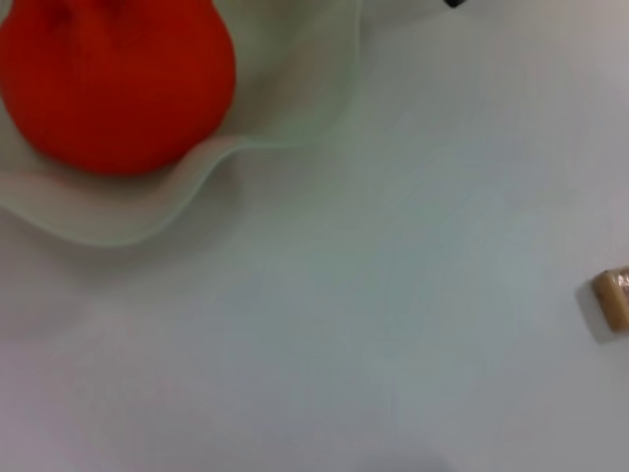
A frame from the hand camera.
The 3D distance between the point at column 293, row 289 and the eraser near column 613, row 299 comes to 117 mm.
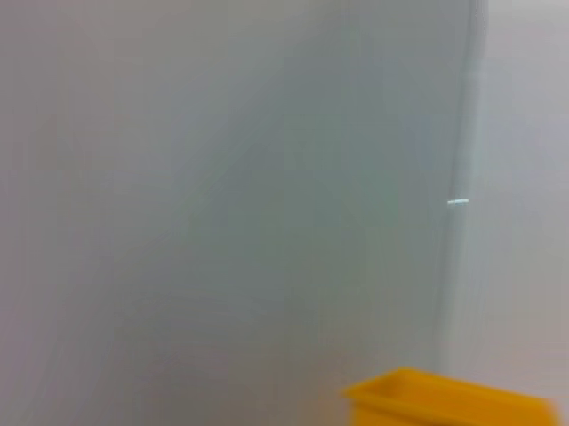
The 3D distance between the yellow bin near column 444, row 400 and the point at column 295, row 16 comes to 482 mm.
